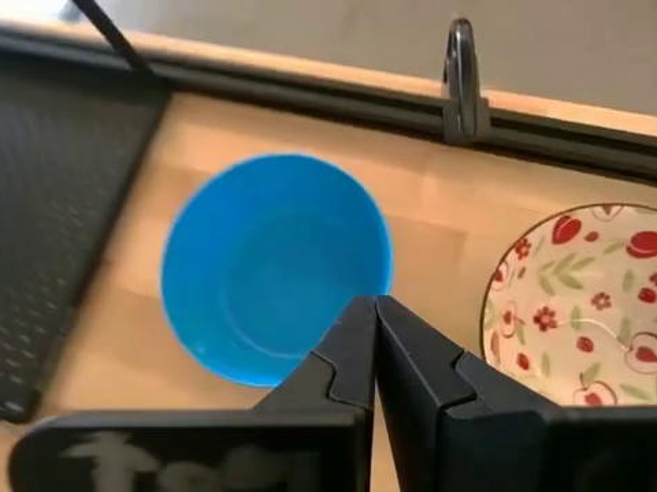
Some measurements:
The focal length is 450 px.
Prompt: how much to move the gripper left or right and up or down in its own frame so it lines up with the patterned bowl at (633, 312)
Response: It's 14.1cm right and 5.8cm down in the gripper's frame.

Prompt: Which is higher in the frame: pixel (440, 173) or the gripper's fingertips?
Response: Pixel (440, 173) is higher in the frame.

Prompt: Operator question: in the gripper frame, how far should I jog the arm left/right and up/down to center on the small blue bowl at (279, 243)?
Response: Move the gripper 4.6cm left and 3.5cm down.

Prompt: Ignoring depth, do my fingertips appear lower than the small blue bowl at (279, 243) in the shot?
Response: Yes.

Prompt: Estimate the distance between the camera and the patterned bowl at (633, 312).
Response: 22.9cm from the camera.

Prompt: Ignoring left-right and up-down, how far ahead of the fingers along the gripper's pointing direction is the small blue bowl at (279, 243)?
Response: That'd be 14.7cm.

